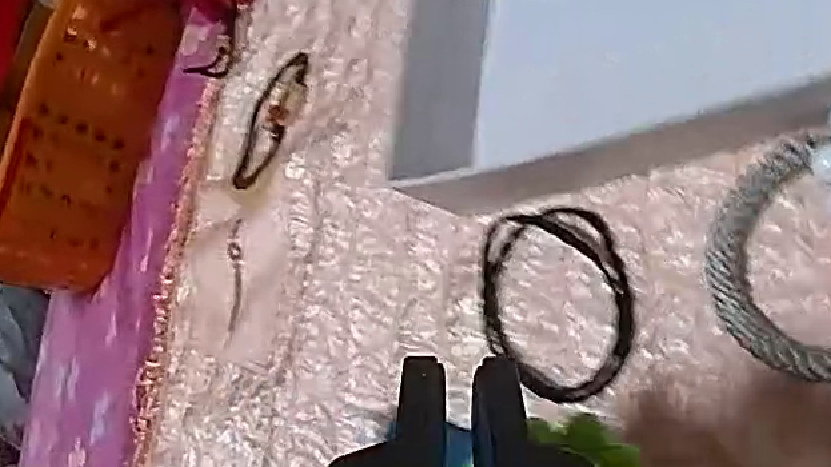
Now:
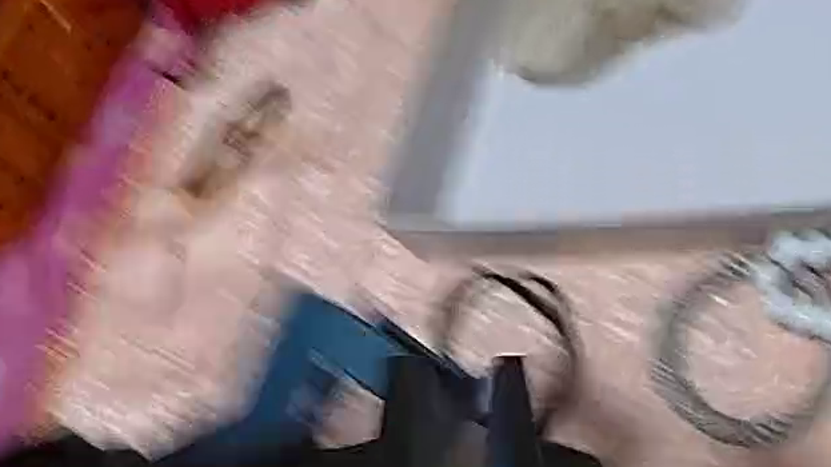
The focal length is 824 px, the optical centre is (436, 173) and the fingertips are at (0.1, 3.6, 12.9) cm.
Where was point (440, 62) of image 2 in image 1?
out of view
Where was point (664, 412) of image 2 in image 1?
[735, 353]
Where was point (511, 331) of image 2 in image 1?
[559, 279]
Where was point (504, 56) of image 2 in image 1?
out of view
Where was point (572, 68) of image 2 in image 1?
out of view
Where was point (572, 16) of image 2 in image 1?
out of view
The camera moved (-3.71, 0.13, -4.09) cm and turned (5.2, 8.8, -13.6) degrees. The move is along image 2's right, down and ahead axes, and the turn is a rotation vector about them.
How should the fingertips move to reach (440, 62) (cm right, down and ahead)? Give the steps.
In image 1: out of view, so can't triangulate
Depth: about 34.3 cm
Right of the camera = (x - centre x) * depth / focal length = (440 - 436) * 34.3 / 824 = 0.2 cm
Down from the camera = (y - centre y) * depth / focal length = (62 - 173) * 34.3 / 824 = -4.6 cm
From the fingertips = (right, down, depth) - fingertips = (0.2, -4.6, 34.3) - (0.1, 3.6, 12.9) = (0.1, -8.2, 21.4) cm
Would the fingertips close on that exact spot? no
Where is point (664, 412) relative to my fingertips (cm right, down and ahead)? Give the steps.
In image 1: (735, 353)
Lens distortion: large, but it mostly cancels out here
With the camera's turn undone = (735, 353) rotated by (-5.2, -8.8, 13.6) degrees = (547, 474)
Parallax in x = 547 - 664 = -117 px
Pixels from centre = 547 - 436 = 111 px
Depth = (focal length * move right - pixels from centre * move ahead) / parallax = (824 * (-3.71) - 111 * (-4.09)) / (-117) = (-3057.04 - (-453.99)) / (-117) = -2603.05 / (-117) = 22.2 cm
Right of the camera: about 6.5 cm
Down from the camera: about 6.8 cm
From the fingertips = (right, down, depth) - fingertips = (6.5, 6.8, 22.2) - (0.1, 3.6, 12.9) = (6.4, 3.2, 9.3) cm
Would the fingertips close on that exact spot? no
